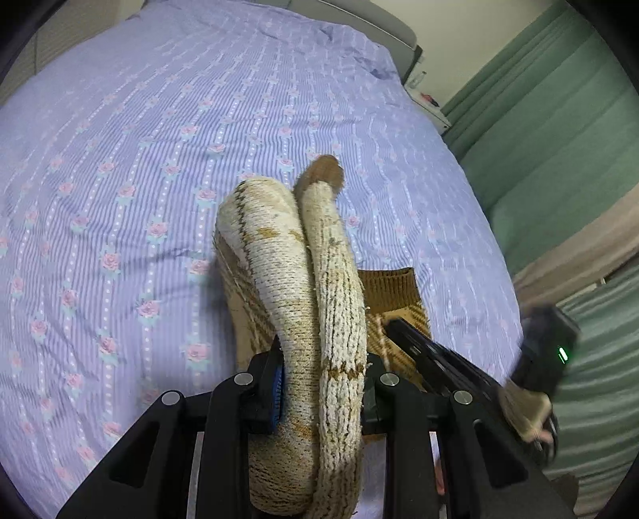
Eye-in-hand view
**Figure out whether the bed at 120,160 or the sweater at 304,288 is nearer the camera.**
the sweater

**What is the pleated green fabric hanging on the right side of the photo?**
It is a curtain.

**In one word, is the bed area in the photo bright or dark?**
Bright

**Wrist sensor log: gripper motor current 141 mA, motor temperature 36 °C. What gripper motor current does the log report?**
141 mA

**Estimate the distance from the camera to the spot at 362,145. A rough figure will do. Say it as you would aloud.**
forty-five centimetres

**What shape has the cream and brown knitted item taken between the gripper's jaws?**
It is bunched into long, narrow upright folds.

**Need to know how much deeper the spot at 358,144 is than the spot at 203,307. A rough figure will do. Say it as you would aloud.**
twenty-two centimetres

